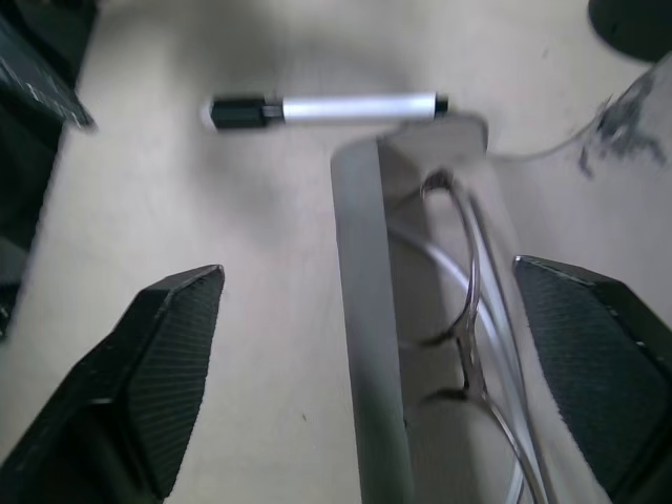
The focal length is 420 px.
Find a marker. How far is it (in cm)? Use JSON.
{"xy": [248, 112], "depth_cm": 18.9}
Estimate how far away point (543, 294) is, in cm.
8.9
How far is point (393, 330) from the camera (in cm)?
11.3
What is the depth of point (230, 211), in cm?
18.1
